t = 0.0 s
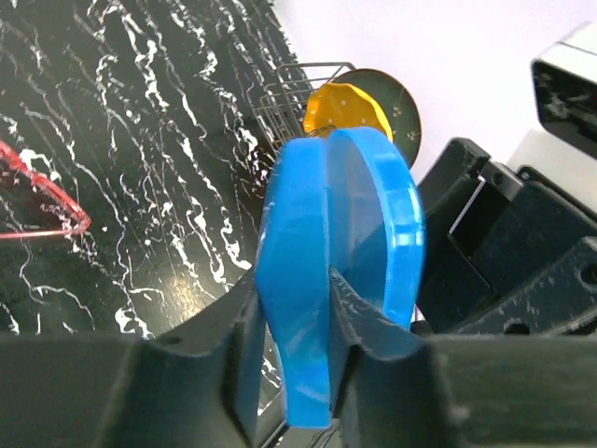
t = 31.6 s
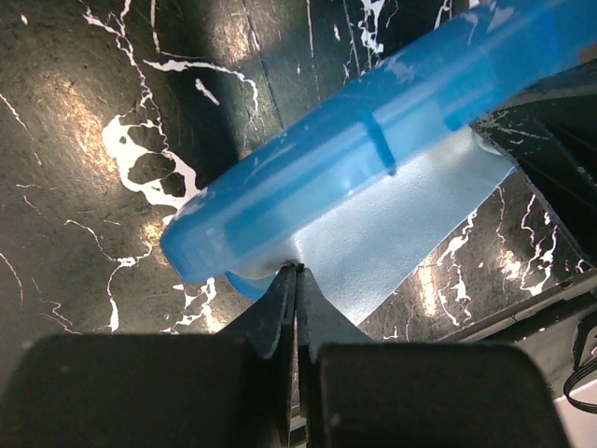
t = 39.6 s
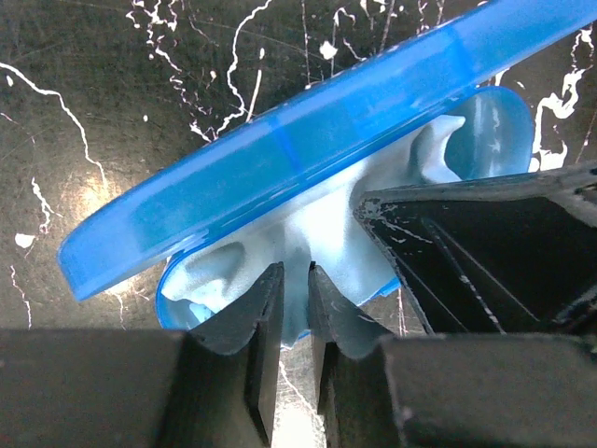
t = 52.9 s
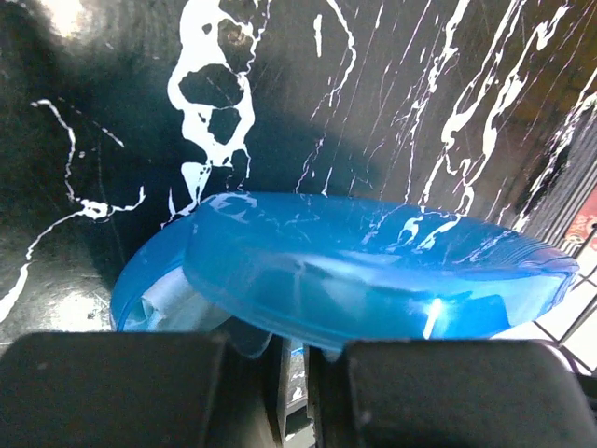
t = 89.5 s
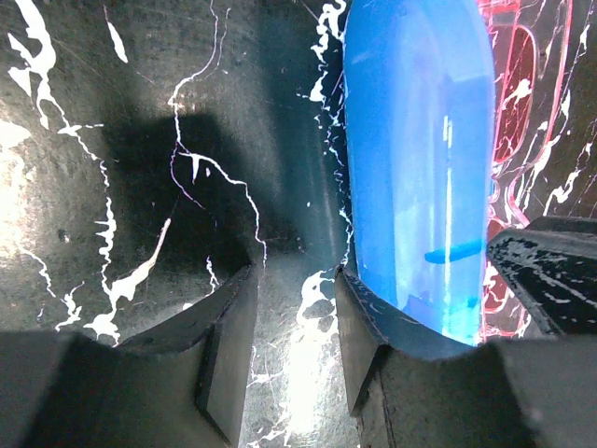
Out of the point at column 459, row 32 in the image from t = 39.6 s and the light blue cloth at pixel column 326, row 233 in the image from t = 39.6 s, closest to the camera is the point at column 459, row 32 in the image from t = 39.6 s.
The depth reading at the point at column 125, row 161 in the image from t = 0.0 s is 442 mm.
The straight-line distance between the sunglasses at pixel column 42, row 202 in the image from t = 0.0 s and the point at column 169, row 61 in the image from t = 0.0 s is 290 mm.
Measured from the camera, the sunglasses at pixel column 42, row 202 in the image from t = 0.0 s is 367 mm away.
